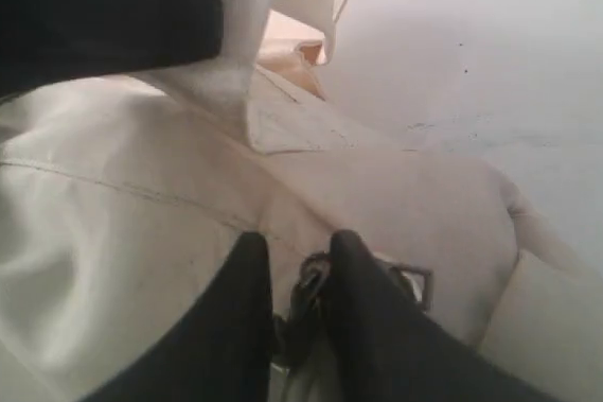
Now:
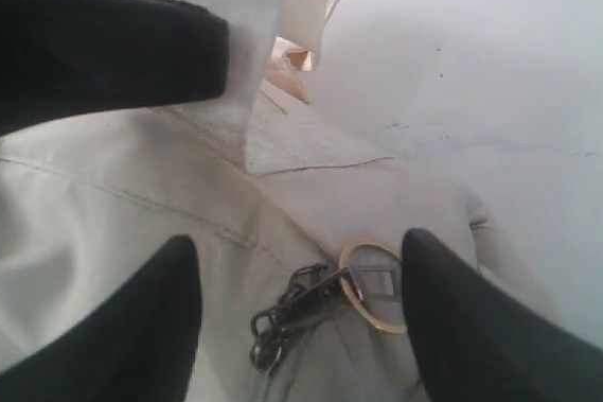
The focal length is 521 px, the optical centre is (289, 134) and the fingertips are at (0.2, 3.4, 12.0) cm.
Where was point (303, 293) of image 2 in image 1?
[321, 279]
